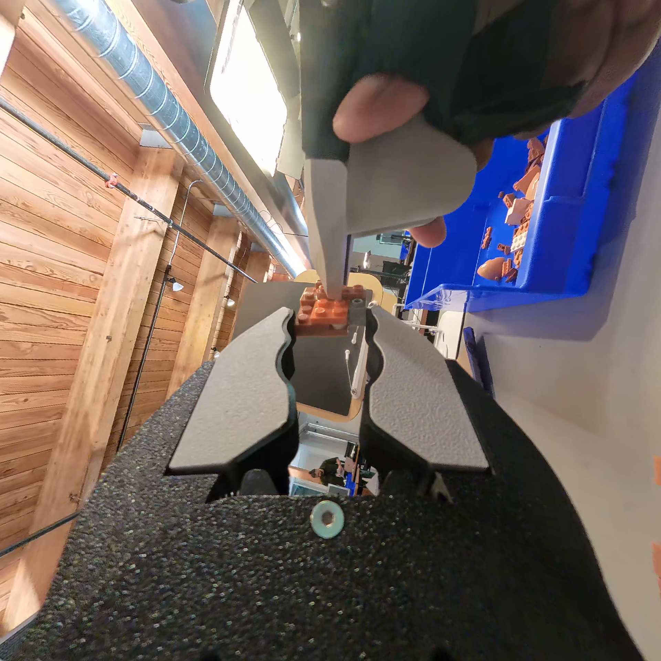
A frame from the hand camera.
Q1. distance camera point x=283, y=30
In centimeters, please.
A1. 63.0

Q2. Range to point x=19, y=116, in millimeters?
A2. 1401

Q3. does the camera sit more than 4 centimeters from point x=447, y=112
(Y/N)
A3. Y.

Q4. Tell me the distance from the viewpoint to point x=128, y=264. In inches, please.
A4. 98.6

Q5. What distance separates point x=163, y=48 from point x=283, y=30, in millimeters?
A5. 2277

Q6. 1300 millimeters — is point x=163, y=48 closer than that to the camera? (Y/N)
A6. N.

